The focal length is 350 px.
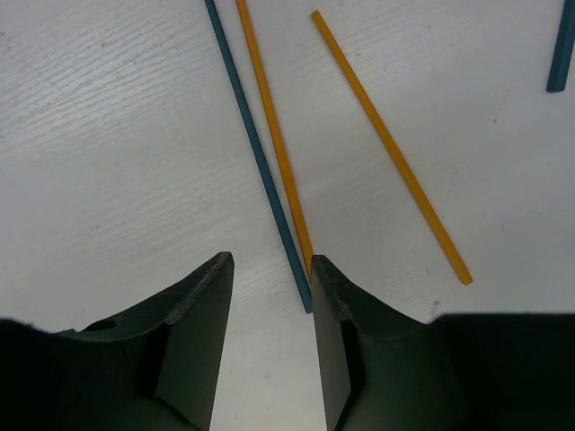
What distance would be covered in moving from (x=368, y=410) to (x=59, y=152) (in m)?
0.190

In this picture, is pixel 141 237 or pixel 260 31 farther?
pixel 141 237

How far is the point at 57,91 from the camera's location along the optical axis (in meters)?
0.171

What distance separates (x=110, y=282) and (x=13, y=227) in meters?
0.058

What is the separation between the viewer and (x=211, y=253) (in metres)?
0.206

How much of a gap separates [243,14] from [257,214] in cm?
10.2

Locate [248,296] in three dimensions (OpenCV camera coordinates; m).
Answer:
(-0.022, 0.046, 0.217)

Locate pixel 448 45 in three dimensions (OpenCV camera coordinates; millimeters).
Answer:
(88, -94, 186)

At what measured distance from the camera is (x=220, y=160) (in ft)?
0.624

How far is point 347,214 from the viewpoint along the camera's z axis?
208 millimetres

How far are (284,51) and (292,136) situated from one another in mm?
43

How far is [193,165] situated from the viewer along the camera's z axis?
0.622 feet

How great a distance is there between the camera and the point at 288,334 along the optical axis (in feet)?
0.748

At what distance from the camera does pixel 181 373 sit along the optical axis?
0.082 metres

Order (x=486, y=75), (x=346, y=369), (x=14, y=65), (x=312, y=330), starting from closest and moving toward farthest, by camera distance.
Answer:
(x=346, y=369), (x=14, y=65), (x=486, y=75), (x=312, y=330)

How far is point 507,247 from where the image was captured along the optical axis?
22.7 cm

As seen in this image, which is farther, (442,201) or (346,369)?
(442,201)
